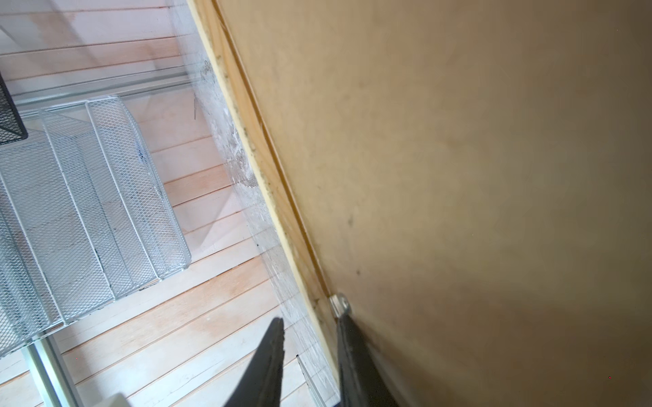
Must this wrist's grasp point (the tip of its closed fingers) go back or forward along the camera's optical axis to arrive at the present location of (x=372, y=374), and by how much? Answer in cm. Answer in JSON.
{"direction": "back", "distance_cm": 3.1}

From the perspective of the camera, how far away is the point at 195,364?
535mm

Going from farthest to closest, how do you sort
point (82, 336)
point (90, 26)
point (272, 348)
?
point (82, 336) > point (90, 26) > point (272, 348)

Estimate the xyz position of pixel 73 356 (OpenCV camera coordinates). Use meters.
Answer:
(-0.478, 0.299, 0.459)

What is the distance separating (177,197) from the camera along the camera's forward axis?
0.547 m

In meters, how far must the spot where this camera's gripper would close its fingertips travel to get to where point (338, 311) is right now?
0.016

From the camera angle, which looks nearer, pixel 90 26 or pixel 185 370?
pixel 90 26

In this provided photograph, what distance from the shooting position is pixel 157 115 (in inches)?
21.35

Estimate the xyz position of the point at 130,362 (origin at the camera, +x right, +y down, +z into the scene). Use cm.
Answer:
(-38.9, 33.2, 49.3)

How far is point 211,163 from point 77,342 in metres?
0.439

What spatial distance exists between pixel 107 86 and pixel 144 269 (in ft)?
1.232

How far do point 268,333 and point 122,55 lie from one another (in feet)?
1.984

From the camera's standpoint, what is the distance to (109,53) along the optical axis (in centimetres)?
43.9

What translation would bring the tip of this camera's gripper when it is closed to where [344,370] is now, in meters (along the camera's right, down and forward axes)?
(0.012, 0.002, -0.019)

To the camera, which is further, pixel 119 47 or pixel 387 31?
pixel 119 47

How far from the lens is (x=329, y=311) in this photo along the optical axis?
106 mm

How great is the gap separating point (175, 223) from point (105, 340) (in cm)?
26.9

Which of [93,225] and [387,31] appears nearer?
[387,31]

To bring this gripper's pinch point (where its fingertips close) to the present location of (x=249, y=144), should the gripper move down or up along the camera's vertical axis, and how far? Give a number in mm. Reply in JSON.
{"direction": "up", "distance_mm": 73}

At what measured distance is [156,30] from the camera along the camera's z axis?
429 mm

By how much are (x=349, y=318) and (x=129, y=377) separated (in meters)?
0.653

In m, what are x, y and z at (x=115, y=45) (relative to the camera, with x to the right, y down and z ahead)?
(-0.365, -0.273, 0.428)

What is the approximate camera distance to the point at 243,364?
0.570 m

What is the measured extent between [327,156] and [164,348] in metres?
0.656

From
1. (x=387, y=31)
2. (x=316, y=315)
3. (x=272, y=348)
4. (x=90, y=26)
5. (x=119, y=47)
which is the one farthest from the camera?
(x=119, y=47)

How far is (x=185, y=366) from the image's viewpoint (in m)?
0.528

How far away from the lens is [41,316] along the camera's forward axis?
41.8cm
